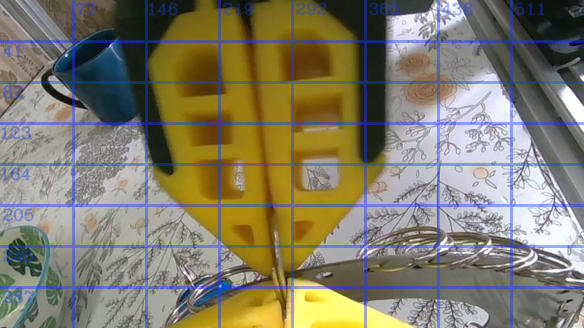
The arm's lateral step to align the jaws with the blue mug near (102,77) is 19.7 centimetres left.
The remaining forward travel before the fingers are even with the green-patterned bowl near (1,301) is 15.2 centimetres.
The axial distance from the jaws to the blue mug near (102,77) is 34.1 centimetres.
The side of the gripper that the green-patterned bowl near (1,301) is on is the left.
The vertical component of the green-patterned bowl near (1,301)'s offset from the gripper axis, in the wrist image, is 16.2 centimetres down.
